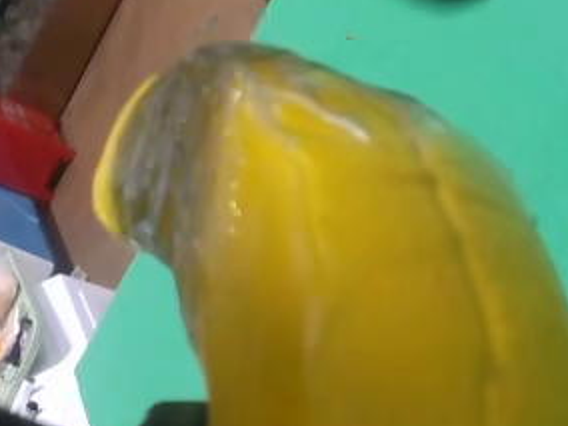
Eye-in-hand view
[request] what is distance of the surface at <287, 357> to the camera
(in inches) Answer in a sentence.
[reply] It's 3.7 inches away.
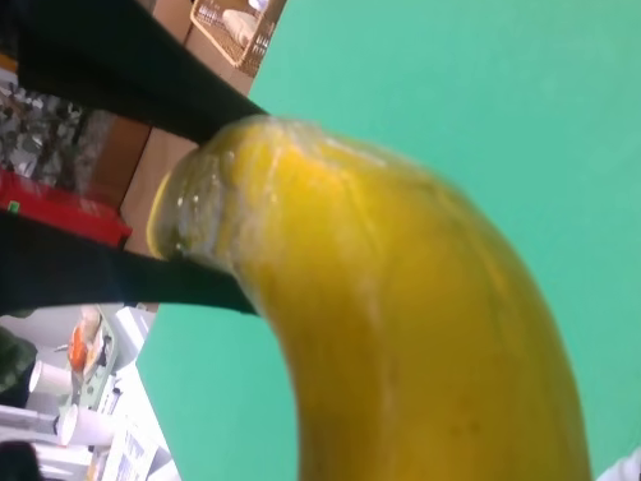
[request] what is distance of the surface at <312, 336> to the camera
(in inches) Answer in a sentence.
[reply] It's 4.0 inches away.
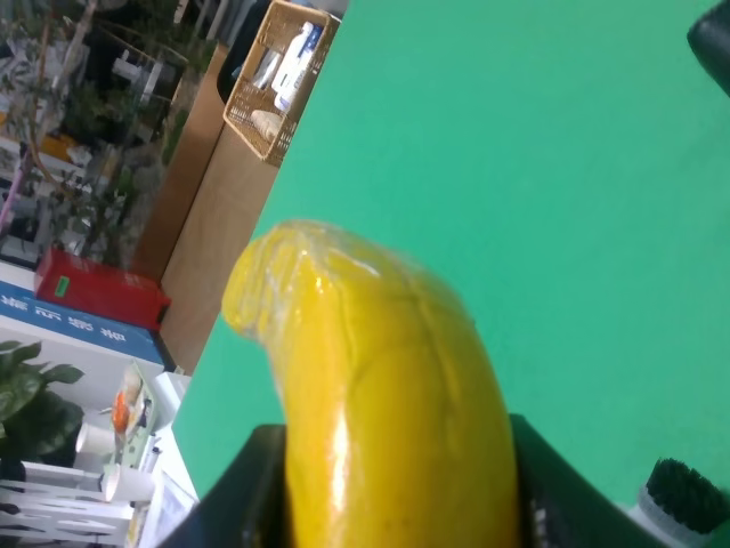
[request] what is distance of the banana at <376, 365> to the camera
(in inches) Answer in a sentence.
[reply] It's 3.6 inches away.
